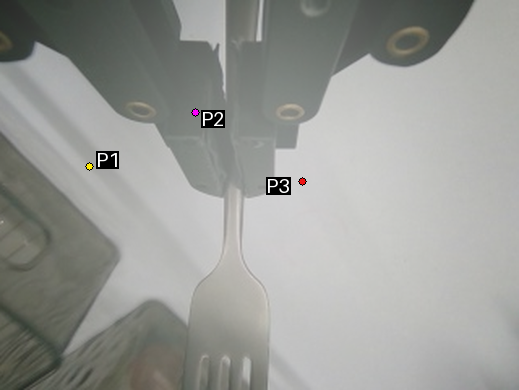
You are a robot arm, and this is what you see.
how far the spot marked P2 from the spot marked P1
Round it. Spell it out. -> Five inches
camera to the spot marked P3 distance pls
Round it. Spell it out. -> Eight inches
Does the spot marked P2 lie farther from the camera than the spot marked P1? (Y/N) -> N
